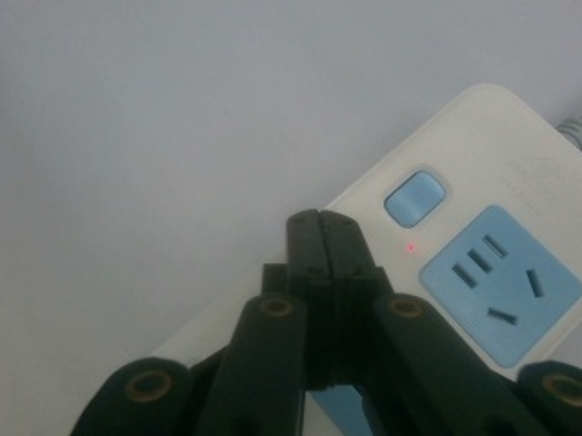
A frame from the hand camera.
1. Which sits further from the lens, the spot at pixel (408, 356) or the spot at pixel (319, 169)?
The farther one is the spot at pixel (319, 169).
2. Give me the direct distance from the spot at pixel (471, 53) to the spot at pixel (33, 22).
Roughly 18.4 centimetres.
3. Need the camera-distance difference: the spot at pixel (33, 22) minus the spot at pixel (208, 273).
Just about 2.6 centimetres.
4. camera to the spot at pixel (66, 264) longer than camera to the spot at pixel (471, 53)? Write 1 for yes and 0 for no.
0
